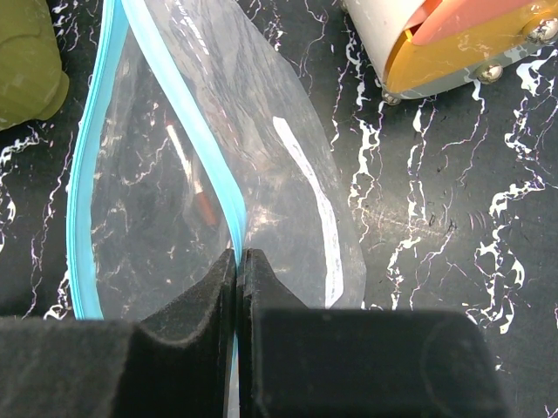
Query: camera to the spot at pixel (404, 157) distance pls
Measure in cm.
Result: 43.3 centimeters
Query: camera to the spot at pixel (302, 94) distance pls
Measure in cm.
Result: 44.8 centimeters
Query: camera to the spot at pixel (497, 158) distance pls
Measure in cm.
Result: 42.4 centimeters
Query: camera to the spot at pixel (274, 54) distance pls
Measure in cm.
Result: 45.9 centimeters
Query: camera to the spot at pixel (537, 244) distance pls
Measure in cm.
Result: 41.0 centimeters
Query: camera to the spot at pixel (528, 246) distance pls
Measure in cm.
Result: 41.0 centimeters
